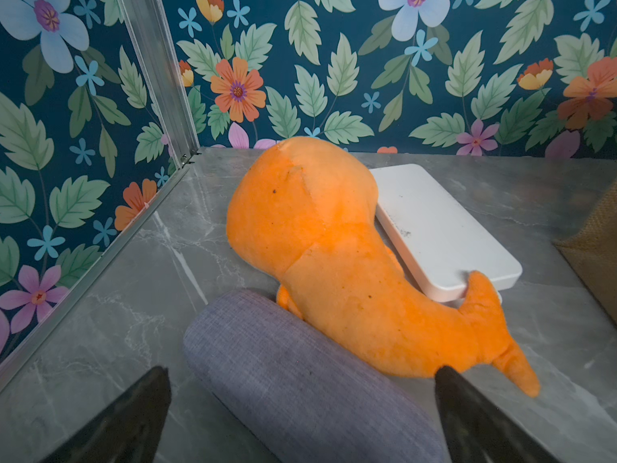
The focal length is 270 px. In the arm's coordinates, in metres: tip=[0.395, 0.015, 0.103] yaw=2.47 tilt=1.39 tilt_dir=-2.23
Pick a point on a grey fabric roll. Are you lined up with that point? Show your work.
Grey fabric roll: pixel (287, 380)
Spot straight below the gripper: (309, 437)
Offset right in the image ≈ -0.011 m
Offset up in the image ≈ 0.023 m
Image right, in the arm's axes = (cos(yaw), sin(yaw)) = (cos(2.47), sin(2.47)) = (-0.783, 0.622)
Image up, in the arm's axes = (-sin(yaw), cos(yaw)) = (-0.622, -0.783)
Move = offset right * image right + offset up * image up = -0.011 * (-0.783, 0.622) + 0.023 * (-0.622, -0.783) = (-0.006, -0.025) m
Target = tip + move = (0.395, 0.015) + (-0.006, -0.025) = (0.389, -0.010) m
Distance to move = sqrt((-0.006)^2 + (-0.025)^2) = 0.026 m
Lined up (within 0.02 m)? 0.026 >= 0.02, so no
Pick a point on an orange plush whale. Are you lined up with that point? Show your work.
Orange plush whale: pixel (330, 255)
Spot straight below the gripper: (309, 437)
Offset right in the image ≈ 0.015 m
Offset up in the image ≈ 0.084 m
Image right, in the arm's axes = (cos(yaw), sin(yaw)) = (cos(2.47), sin(2.47)) = (-0.783, 0.622)
Image up, in the arm's axes = (-sin(yaw), cos(yaw)) = (-0.622, -0.783)
Move = offset right * image right + offset up * image up = 0.015 * (-0.783, 0.622) + 0.084 * (-0.622, -0.783) = (-0.064, -0.056) m
Target = tip + move = (0.395, 0.015) + (-0.064, -0.056) = (0.331, -0.041) m
Distance to move = sqrt((-0.064)^2 + (-0.056)^2) = 0.085 m
Lined up (within 0.02 m)? 0.085 >= 0.02, so no
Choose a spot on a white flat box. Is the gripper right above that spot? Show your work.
White flat box: pixel (442, 229)
Spot straight below the gripper: (309, 437)
Offset right in the image ≈ 0.103 m
Offset up in the image ≈ 0.116 m
Image right, in the arm's axes = (cos(yaw), sin(yaw)) = (cos(2.47), sin(2.47)) = (-0.783, 0.622)
Image up, in the arm's axes = (-sin(yaw), cos(yaw)) = (-0.622, -0.783)
Move = offset right * image right + offset up * image up = 0.103 * (-0.783, 0.622) + 0.116 * (-0.622, -0.783) = (-0.153, -0.027) m
Target = tip + move = (0.395, 0.015) + (-0.153, -0.027) = (0.242, -0.012) m
Distance to move = sqrt((-0.153)^2 + (-0.027)^2) = 0.155 m
Lined up (within 0.02 m)? 0.155 >= 0.02, so no
